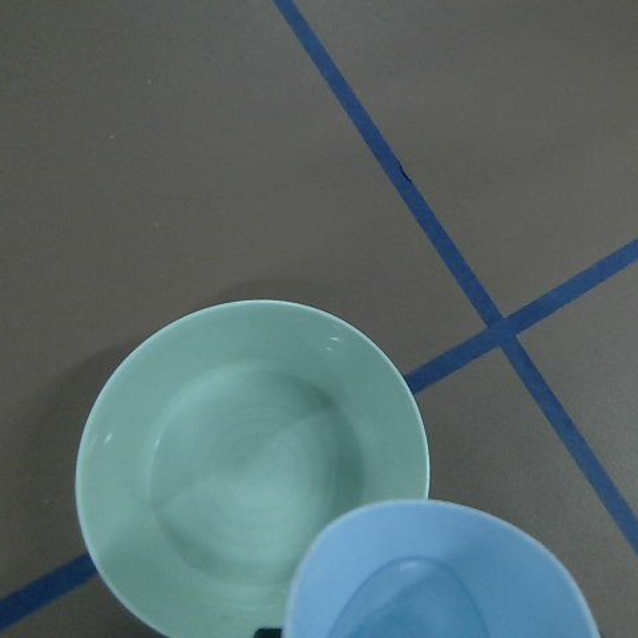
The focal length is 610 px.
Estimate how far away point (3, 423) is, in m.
0.24
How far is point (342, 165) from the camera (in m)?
0.31
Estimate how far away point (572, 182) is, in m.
0.33
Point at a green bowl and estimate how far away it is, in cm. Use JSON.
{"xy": [258, 419], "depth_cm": 25.7}
